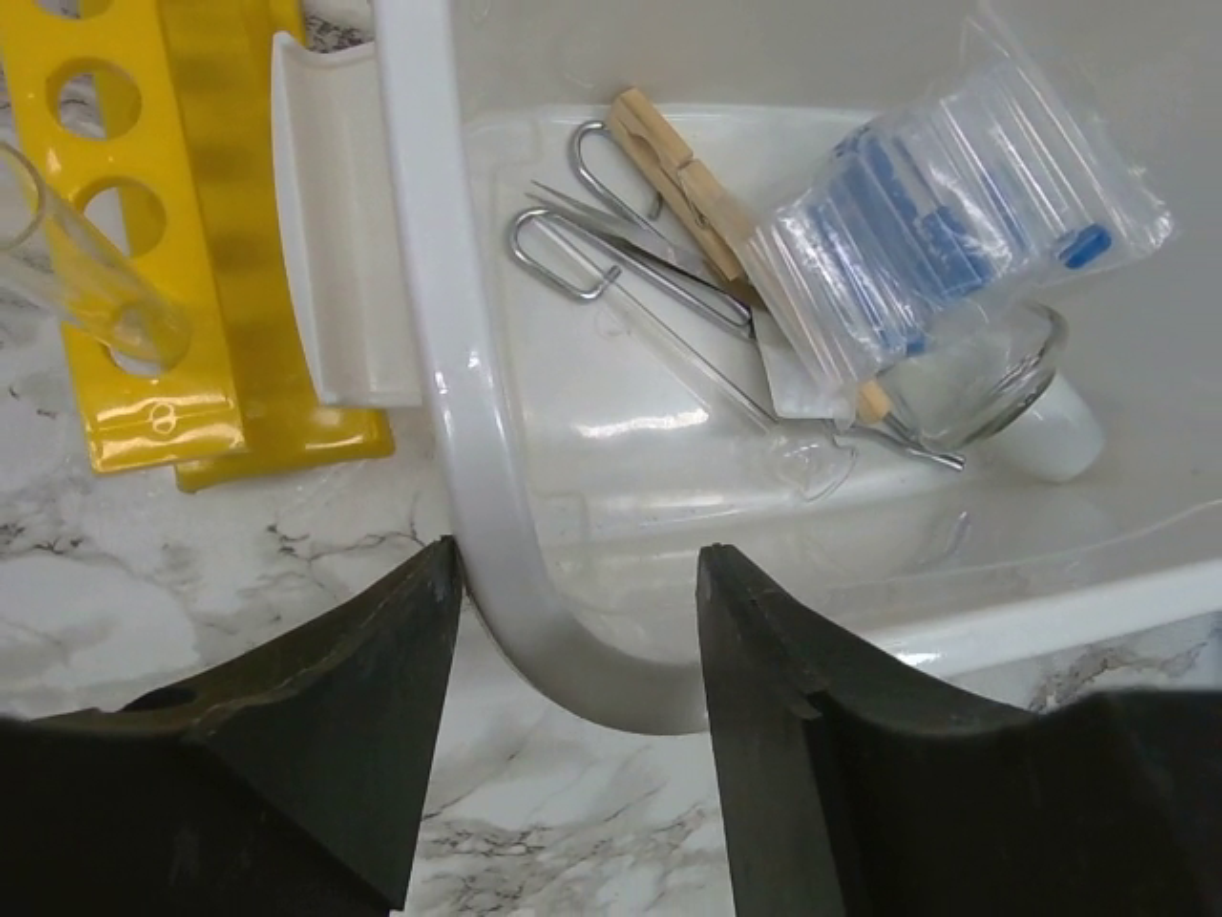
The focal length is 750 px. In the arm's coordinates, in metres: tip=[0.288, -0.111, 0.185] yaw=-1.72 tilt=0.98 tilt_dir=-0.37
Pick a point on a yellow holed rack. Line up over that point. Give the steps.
Yellow holed rack: pixel (201, 48)
Spot straight below the gripper: (477, 540)
Error right in the picture ≈ -0.105 m
Error up in the picture ≈ 0.180 m
Picture right, in the arm's axes = (cos(yaw), sin(yaw)) = (cos(-1.72), sin(-1.72)) = (-0.149, -0.989)
Picture up, in the arm's axes = (-sin(yaw), cos(yaw)) = (0.989, -0.149)
Move = error right × picture right + error up × picture up = -0.105 × (-0.149, -0.989) + 0.180 × (0.989, -0.149) = (0.194, 0.077) m
New position = tip + move = (0.288, -0.111) + (0.194, 0.077) = (0.482, -0.034) m
Length of the move = √(0.194² + 0.077²) = 0.209 m
Lined up before moving (within 0.02 m)? 0.209 ≥ 0.02, so no
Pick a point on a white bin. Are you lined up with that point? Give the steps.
White bin: pixel (596, 467)
Spot straight below the gripper: (477, 540)
Error right in the picture ≈ 0.049 m
Error up in the picture ≈ 0.031 m
Picture right, in the arm's axes = (cos(yaw), sin(yaw)) = (cos(-1.72), sin(-1.72)) = (-0.149, -0.989)
Picture up, in the arm's axes = (-sin(yaw), cos(yaw)) = (0.989, -0.149)
Move = error right × picture right + error up × picture up = 0.049 × (-0.149, -0.989) + 0.031 × (0.989, -0.149) = (0.023, -0.053) m
New position = tip + move = (0.288, -0.111) + (0.023, -0.053) = (0.311, -0.164) m
Length of the move = √(0.023² + (-0.053)²) = 0.058 m
Lined up (within 0.02 m)? 0.058 ≥ 0.02, so no
